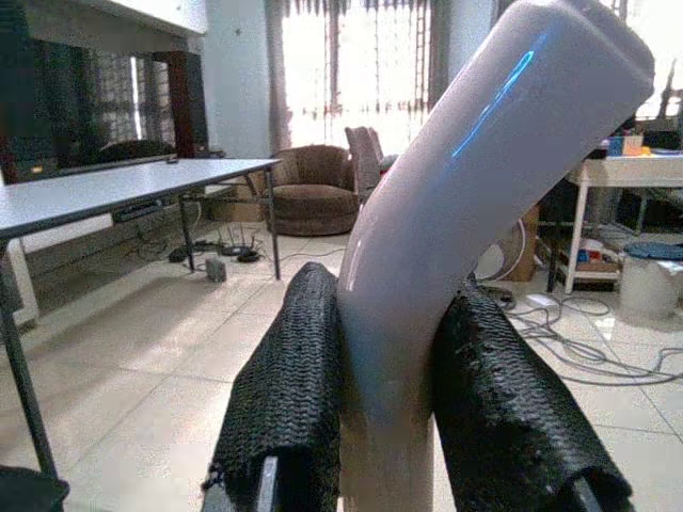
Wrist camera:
<question>From where this photo was taken, how far away is the spot at pixel (x=461, y=328) in cm? A rough figure will do. Just the number.</question>
<answer>7</answer>
<question>In this image, is the spot at pixel (x=457, y=208) over 9 cm away from the camera? Reply YES or NO.</question>
<answer>NO.</answer>
<question>Depth reading at the spot at pixel (x=545, y=63) in cm? A rough figure will do. Just the number.</question>
<answer>6</answer>
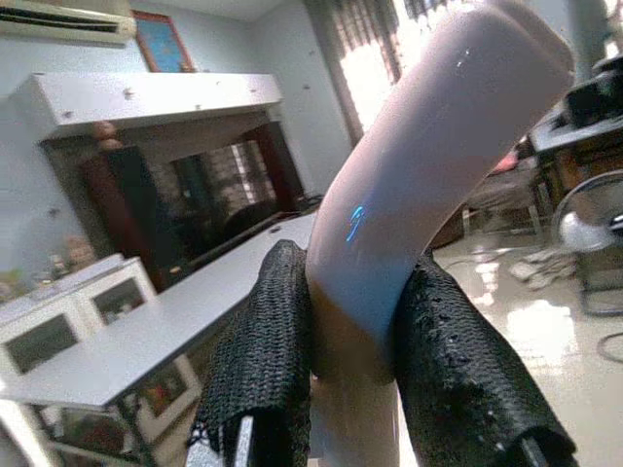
<question>From where this photo was taken, how far away is the spot at pixel (x=350, y=443) in cm? A rough figure will do. Just the number.</question>
<answer>9</answer>
<question>In this image, is the spot at pixel (x=333, y=333) over 4 cm away from the camera? Reply YES or NO.</question>
<answer>YES.</answer>
<question>Depth reading at the spot at pixel (x=344, y=179) in cm? A rough figure will do. Just the number.</question>
<answer>8</answer>
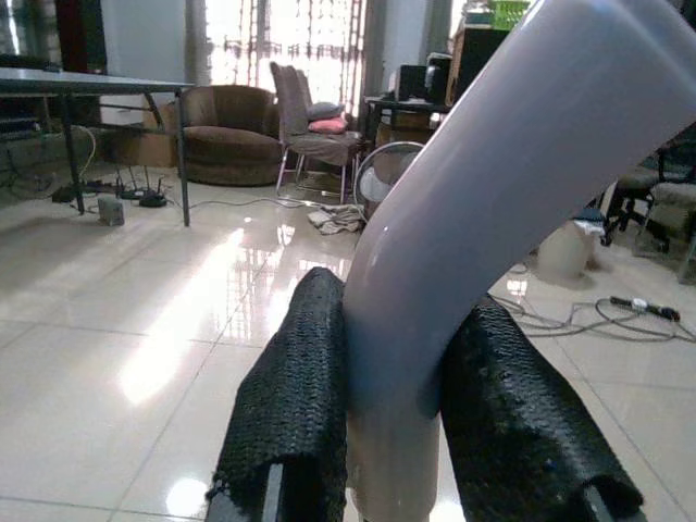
<question>From where this photo was taken, how far away is the spot at pixel (x=594, y=137) in cm? A rough figure will do. Just the number.</question>
<answer>6</answer>
<question>In this image, is the spot at pixel (x=592, y=153) over 8.5 cm away from the camera? Reply YES or NO.</question>
<answer>NO.</answer>
<question>Depth reading at the spot at pixel (x=429, y=502) in cm? A rough figure will do. Just the number.</question>
<answer>10</answer>
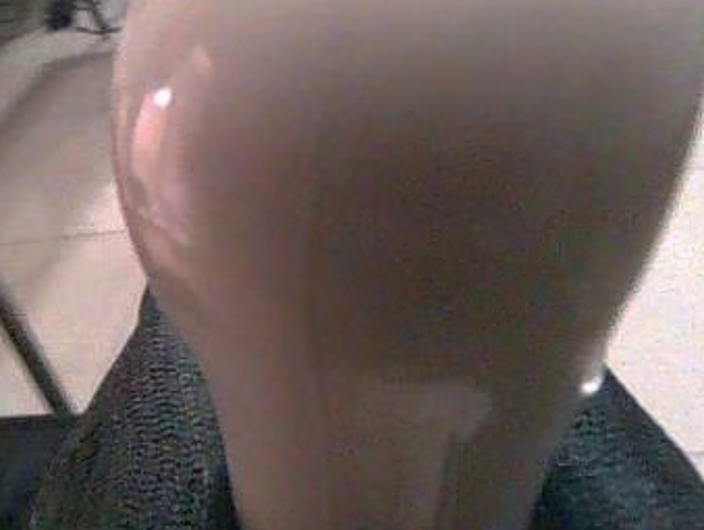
<question>From where this photo was taken, how far away is the spot at pixel (x=152, y=506) in cm? A rough figure will do. Just the number.</question>
<answer>6</answer>
<question>In this image, is the spot at pixel (x=275, y=277) over 2 cm away from the camera? Reply YES or NO.</question>
<answer>YES.</answer>
<question>Depth reading at the spot at pixel (x=283, y=223) in cm? A rough figure will do. Just the number.</question>
<answer>5</answer>
